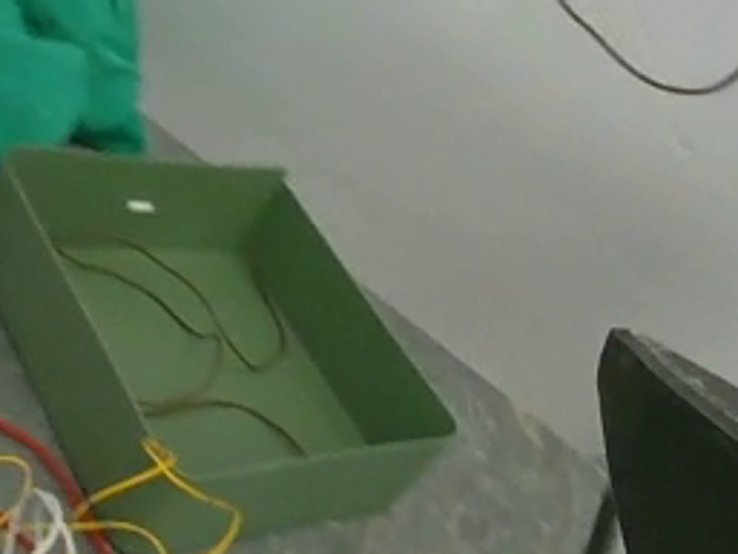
### The surface at [285, 231] or the surface at [127, 546], which one's closer?
the surface at [127, 546]

### is the surface at [53, 314] further away than 10 in from cam
yes

### Between the surface at [110, 30] and the surface at [653, 363], which is further from where the shot was taken?
the surface at [110, 30]

### Note to self: check how much farther the surface at [547, 245] is from the camera than the surface at [285, 538].
7.9 in

### How far apart, point to point, are the surface at [285, 538] and the surface at [53, 314]?
6.0 in

### If you stretched a string from the surface at [127, 546] straight to the surface at [653, 363], how long would it be?
14.7 in

### I need the actual distance from the surface at [110, 30] to the surface at [285, 231], not the on-screen one.
6.1 in

